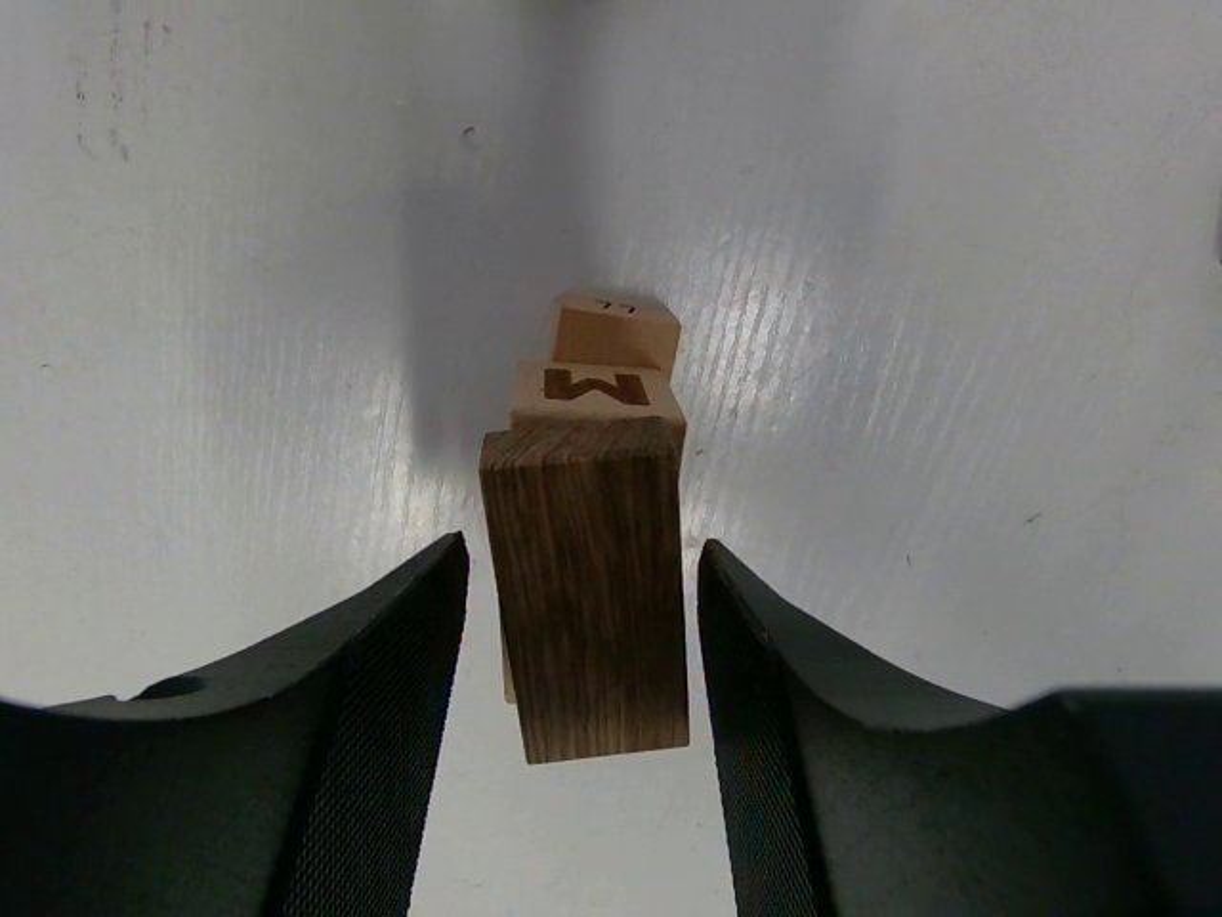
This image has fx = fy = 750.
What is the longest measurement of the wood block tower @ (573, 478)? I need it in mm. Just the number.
90
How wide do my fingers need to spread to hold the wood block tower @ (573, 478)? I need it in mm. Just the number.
30
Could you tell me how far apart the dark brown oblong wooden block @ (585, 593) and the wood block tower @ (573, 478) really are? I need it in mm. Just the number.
20
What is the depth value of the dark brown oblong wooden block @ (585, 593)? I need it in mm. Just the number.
119
